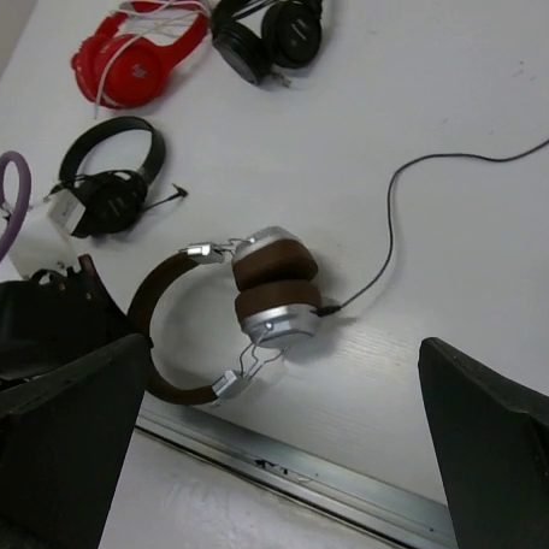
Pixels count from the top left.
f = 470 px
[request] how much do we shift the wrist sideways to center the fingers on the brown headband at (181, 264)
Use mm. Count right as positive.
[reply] -117
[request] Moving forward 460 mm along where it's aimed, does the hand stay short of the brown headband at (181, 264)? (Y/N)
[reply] N
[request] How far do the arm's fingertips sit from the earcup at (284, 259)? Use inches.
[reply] 10.4
